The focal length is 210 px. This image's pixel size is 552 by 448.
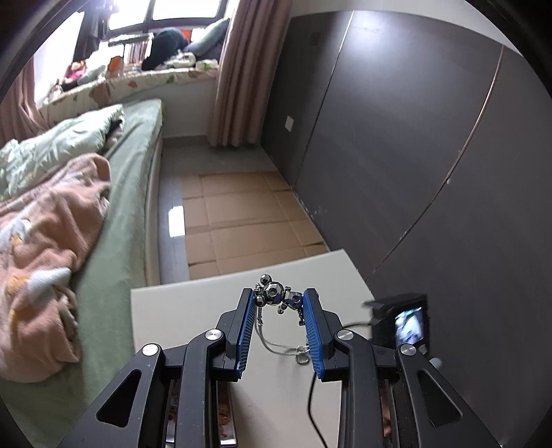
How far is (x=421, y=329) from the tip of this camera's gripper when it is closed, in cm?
19.5

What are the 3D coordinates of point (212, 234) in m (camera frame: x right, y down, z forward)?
(-0.313, -0.025, 0.985)

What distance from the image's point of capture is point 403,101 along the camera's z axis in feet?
1.728

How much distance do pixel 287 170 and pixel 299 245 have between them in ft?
1.923

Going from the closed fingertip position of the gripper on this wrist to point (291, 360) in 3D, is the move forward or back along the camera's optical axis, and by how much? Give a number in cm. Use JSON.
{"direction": "forward", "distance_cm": 15.9}

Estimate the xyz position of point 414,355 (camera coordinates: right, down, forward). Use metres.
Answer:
(0.054, 0.046, 0.062)

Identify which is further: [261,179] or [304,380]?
[261,179]

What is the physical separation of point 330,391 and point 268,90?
5.619 feet

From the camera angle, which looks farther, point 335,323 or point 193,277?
point 193,277

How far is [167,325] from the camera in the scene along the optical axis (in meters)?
0.278

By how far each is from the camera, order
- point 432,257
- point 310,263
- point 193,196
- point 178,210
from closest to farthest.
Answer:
point 310,263 < point 432,257 < point 178,210 < point 193,196

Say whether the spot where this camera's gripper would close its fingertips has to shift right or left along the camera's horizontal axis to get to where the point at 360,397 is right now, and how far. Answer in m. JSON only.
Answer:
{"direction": "right", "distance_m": 0.025}

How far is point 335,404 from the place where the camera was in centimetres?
24.6

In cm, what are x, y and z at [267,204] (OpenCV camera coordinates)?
(-5.9, -20.3, 121.4)

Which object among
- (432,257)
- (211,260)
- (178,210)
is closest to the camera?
(432,257)

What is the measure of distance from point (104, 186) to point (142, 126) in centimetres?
52.4

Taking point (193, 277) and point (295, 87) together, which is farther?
point (295, 87)

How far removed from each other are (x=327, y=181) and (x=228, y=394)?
0.984m

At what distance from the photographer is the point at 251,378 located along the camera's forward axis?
10.20 inches

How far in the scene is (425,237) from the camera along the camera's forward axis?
576 millimetres

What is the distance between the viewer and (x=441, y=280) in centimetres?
52.7

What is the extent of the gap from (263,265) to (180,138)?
1248mm

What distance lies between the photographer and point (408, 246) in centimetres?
64.6

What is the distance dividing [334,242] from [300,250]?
0.177 meters

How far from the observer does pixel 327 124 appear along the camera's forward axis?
91.8 cm

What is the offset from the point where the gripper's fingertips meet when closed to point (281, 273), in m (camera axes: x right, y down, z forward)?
(0.006, 0.028, 0.262)

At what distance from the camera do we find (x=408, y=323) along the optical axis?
18.9 cm
